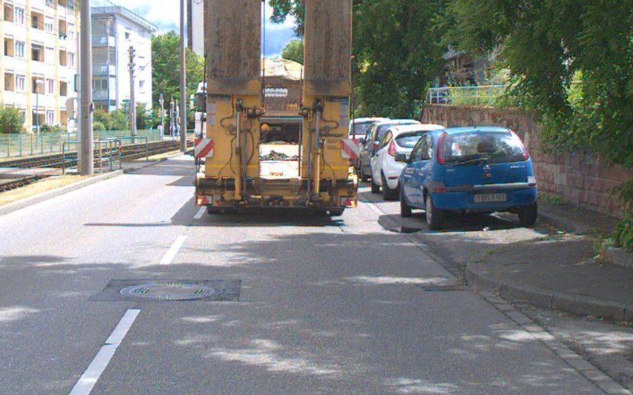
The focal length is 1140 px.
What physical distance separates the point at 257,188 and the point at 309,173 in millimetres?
813

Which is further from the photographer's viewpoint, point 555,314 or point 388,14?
point 388,14

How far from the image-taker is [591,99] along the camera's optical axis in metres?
9.56

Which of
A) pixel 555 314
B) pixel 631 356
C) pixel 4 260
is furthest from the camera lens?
pixel 4 260

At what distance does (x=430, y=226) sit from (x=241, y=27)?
160 inches

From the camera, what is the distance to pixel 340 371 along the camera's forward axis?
722 cm

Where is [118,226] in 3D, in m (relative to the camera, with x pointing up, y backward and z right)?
(-0.42, -16.97, -2.96)

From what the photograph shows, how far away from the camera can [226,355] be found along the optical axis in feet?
25.2

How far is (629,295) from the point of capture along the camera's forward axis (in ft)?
30.9

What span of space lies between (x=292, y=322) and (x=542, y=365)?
227 centimetres

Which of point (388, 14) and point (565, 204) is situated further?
point (388, 14)

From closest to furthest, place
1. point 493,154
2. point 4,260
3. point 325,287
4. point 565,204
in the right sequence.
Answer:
point 325,287, point 4,260, point 493,154, point 565,204

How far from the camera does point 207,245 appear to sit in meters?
14.5

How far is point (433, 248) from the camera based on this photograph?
47.2ft

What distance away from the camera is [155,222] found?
1780cm

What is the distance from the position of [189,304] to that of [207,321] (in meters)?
0.77

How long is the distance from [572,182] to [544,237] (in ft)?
16.5

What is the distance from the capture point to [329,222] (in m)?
18.3

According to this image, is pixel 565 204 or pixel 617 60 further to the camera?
pixel 565 204

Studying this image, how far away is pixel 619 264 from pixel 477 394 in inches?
186

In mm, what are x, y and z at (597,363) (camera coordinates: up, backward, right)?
(-1028, -7537, 1830)

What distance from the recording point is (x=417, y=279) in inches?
450

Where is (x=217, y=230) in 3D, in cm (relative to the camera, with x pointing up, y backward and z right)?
(-46, -1672, -145)
